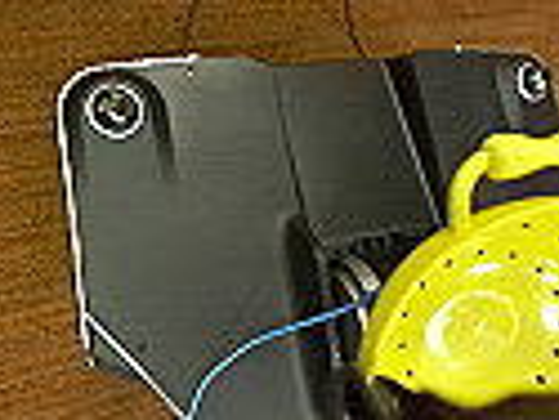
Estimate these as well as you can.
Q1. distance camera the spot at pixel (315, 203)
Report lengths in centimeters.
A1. 48.2 centimeters

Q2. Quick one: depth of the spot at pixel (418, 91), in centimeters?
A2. 51.6 centimeters

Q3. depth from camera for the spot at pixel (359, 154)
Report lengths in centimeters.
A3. 51.2 centimeters

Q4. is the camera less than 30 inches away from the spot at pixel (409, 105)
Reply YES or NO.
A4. YES

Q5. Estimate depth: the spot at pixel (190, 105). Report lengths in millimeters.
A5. 438 millimeters

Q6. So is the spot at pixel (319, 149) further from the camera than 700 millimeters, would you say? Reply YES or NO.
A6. NO

